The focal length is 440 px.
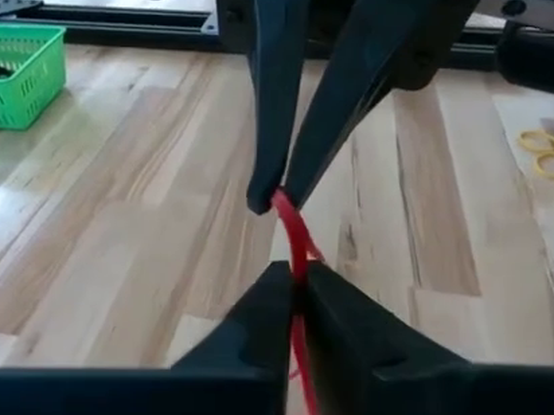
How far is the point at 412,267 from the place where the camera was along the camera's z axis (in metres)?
0.283

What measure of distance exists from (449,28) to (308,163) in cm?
6.3

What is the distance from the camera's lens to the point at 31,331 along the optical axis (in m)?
0.244

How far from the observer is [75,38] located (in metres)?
0.524

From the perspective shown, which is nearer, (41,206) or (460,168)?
(41,206)

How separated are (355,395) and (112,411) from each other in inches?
1.65

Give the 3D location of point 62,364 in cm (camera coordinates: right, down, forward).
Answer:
(-11.6, 8.5, 23.1)

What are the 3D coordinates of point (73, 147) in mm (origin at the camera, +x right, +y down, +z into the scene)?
(-178, -53, 373)

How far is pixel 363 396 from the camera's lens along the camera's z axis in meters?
0.063

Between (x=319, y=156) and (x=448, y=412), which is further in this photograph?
(x=319, y=156)

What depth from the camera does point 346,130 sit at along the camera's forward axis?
0.107 m

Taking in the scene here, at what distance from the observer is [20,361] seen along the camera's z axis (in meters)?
0.230

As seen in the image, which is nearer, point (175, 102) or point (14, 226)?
point (14, 226)

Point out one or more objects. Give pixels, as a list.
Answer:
- band [295,235]

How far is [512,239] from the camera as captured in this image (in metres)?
0.302

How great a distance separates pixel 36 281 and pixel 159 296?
8.1 cm

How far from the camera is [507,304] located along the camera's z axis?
264mm

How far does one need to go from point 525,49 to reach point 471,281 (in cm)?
16.6
